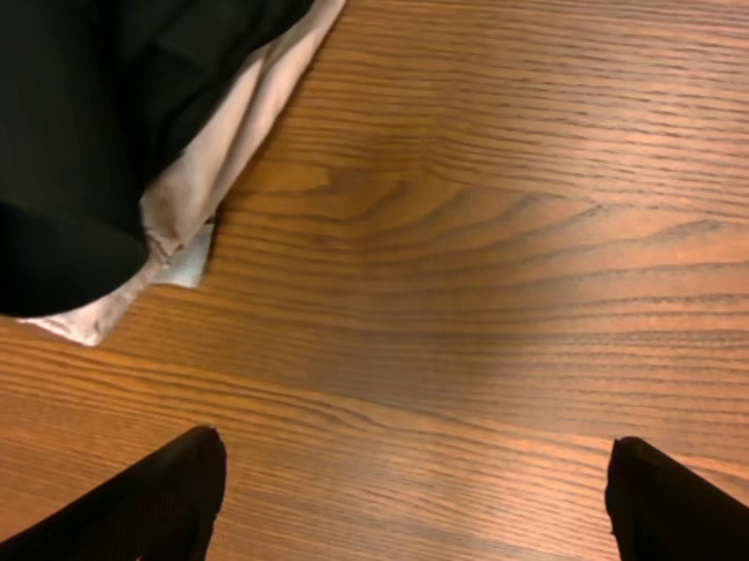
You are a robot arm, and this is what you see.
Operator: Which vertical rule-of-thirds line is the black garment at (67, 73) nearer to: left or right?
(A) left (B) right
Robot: A
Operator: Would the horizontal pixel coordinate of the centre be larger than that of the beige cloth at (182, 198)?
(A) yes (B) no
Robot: A
